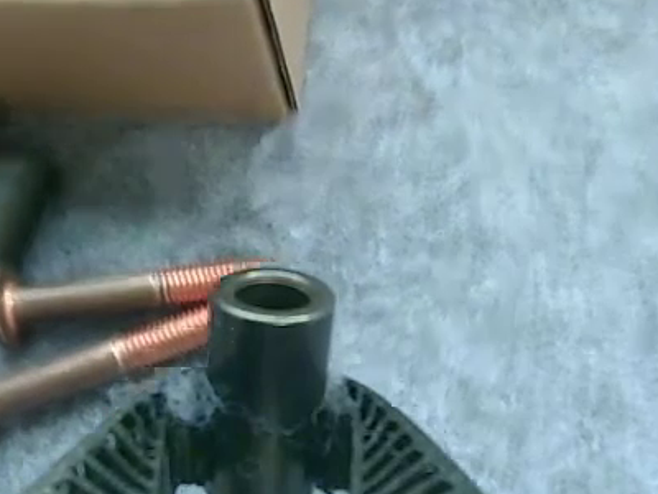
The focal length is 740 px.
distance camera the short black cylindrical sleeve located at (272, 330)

10.2 cm

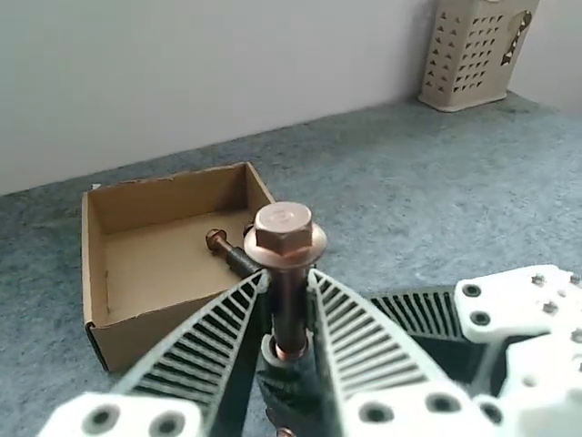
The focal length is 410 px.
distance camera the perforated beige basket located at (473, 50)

53.0 cm

